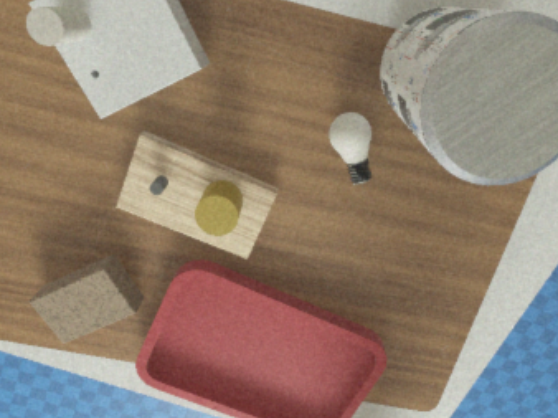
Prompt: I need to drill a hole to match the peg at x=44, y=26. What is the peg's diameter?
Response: Around 0.6 inches.

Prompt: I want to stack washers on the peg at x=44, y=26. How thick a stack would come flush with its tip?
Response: Around 1.4 inches.

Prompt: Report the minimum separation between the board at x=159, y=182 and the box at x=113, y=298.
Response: Around 1.5 inches.

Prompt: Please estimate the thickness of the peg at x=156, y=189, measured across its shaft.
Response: Around 0.3 inches.

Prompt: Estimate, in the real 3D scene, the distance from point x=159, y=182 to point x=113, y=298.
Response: Around 3.5 inches.

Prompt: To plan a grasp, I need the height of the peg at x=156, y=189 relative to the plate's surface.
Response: Around 0.6 inches.

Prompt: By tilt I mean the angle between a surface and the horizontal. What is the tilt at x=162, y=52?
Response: Around 0 degrees.

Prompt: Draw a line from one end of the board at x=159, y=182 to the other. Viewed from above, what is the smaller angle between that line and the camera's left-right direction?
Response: Around 24 degrees.

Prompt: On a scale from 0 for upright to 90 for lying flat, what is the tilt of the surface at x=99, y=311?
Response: Around 90 degrees.

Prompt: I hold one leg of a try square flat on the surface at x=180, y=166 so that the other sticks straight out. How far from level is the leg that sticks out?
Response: Around 90 degrees.

